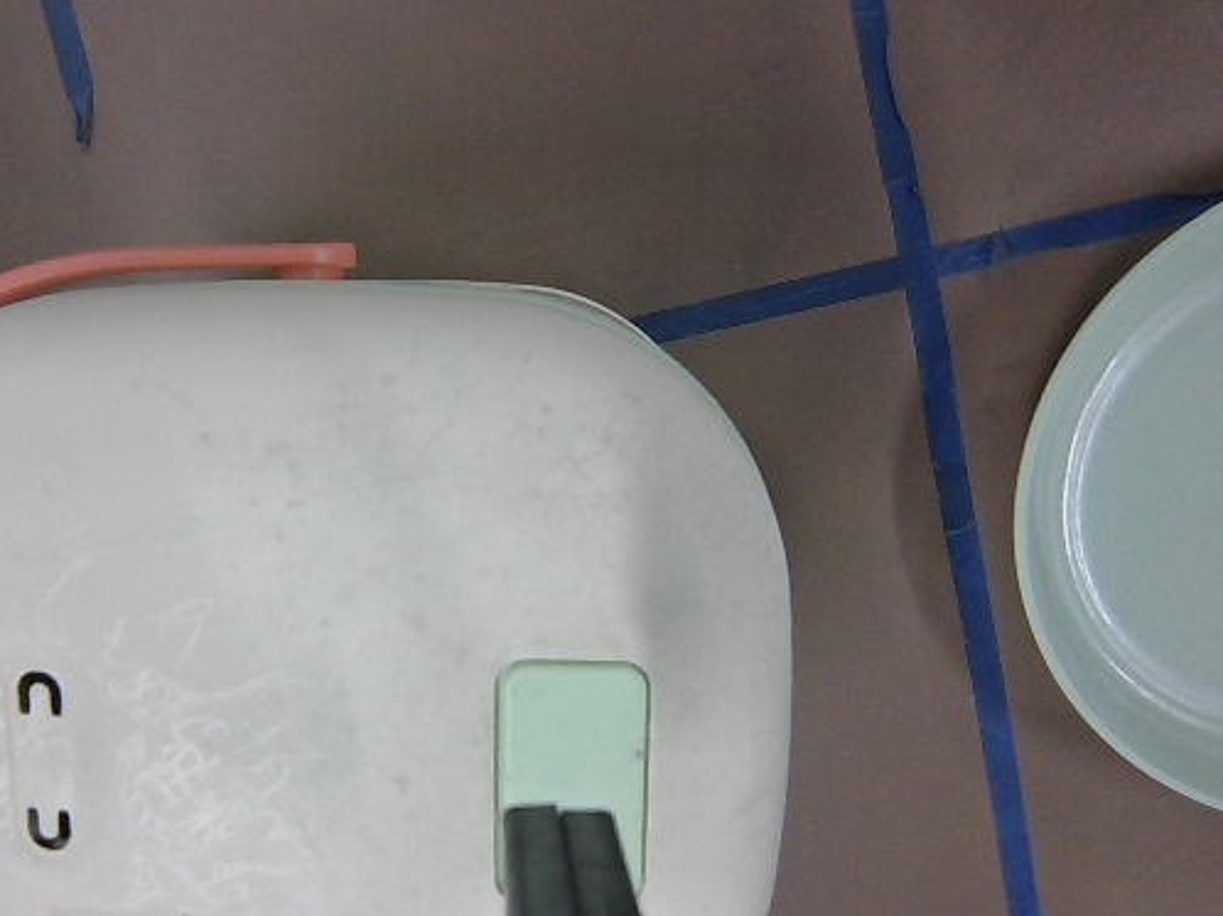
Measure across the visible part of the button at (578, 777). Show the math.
True size ≈ 2.6 cm
Endpoints: (494, 777), (647, 777)
Apparent size = 647 − 494 = 153 px
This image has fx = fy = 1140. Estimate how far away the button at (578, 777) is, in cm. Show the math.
Depth = focal length × true size ÷ apparent size = 1140 × 2.6 ÷ 153 = 19.4 cm
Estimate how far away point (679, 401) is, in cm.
19.3
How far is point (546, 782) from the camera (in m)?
0.194
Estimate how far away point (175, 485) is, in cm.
19.2
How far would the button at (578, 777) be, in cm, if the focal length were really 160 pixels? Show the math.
Depth = focal length × true size ÷ apparent size = 160 × 2.6 ÷ 153 = 2.7 cm
